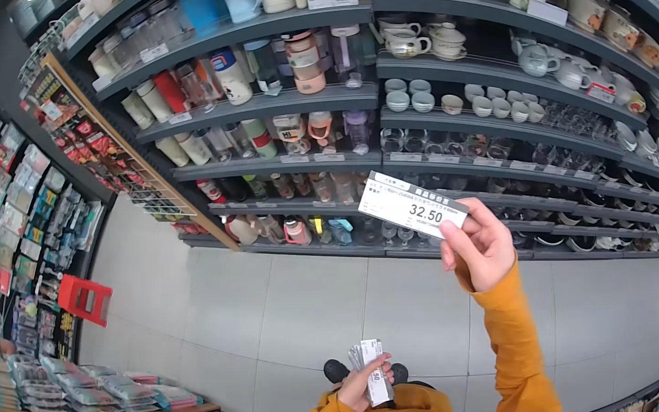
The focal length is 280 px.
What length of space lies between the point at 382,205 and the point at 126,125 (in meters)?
1.034

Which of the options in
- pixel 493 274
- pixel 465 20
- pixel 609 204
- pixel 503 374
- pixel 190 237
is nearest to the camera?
pixel 493 274

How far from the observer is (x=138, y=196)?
1242 millimetres

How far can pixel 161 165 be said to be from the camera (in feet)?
3.389

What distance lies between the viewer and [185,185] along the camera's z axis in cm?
121.0

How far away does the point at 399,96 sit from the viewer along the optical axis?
2.359 feet

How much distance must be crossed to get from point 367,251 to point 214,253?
106.3 centimetres

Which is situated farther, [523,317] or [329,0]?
[329,0]

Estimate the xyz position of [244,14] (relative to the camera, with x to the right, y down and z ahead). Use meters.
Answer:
(-0.202, -0.445, 0.512)

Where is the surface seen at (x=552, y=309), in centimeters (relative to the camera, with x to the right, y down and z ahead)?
(171.4, 75.2, 152.5)

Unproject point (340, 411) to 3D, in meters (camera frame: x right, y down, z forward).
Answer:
(0.011, 0.322, 0.354)

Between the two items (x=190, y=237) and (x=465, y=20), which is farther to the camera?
(x=190, y=237)

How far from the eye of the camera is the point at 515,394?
257mm

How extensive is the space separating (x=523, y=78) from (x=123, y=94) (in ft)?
4.106

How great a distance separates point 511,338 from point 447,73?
0.712 metres

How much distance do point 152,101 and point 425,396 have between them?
117.3 centimetres

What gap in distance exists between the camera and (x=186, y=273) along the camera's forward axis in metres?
1.840

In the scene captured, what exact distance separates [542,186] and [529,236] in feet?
1.623

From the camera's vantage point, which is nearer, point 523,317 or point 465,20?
point 523,317

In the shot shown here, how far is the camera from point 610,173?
698mm

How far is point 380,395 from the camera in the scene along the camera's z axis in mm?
384

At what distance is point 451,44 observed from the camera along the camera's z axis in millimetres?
517

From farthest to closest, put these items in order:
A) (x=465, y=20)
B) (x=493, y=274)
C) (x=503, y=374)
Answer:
1. (x=465, y=20)
2. (x=503, y=374)
3. (x=493, y=274)
